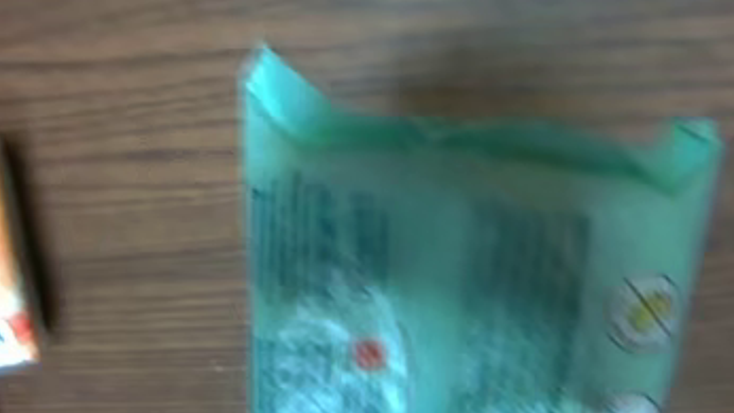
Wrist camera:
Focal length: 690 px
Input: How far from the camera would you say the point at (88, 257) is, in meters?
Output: 0.240
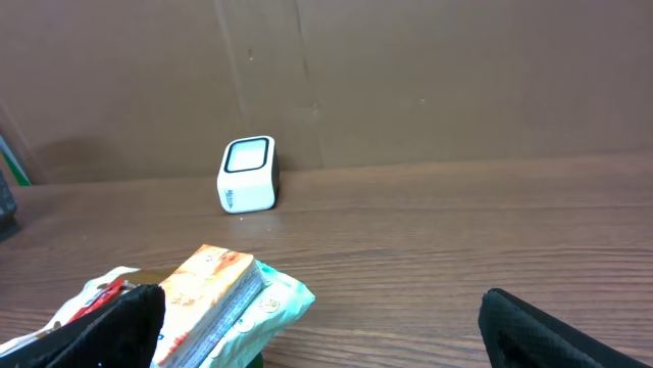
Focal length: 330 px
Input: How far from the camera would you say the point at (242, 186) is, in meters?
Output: 0.518
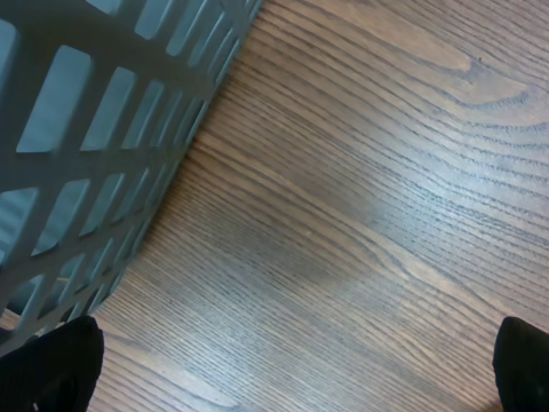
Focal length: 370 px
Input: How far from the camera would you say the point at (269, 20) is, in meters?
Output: 0.237
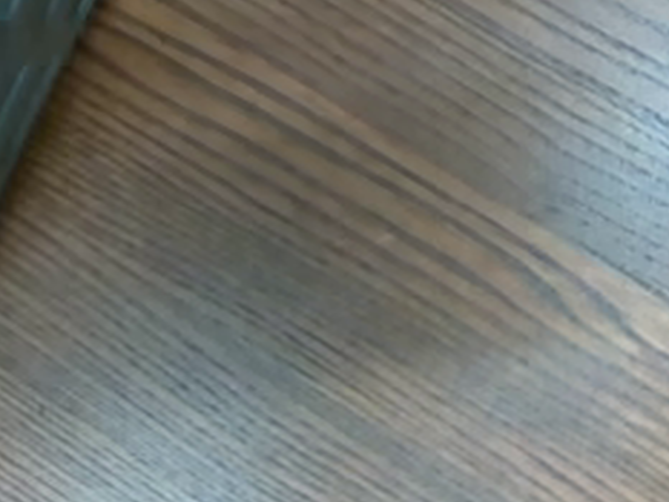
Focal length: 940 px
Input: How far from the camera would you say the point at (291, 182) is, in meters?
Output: 0.253
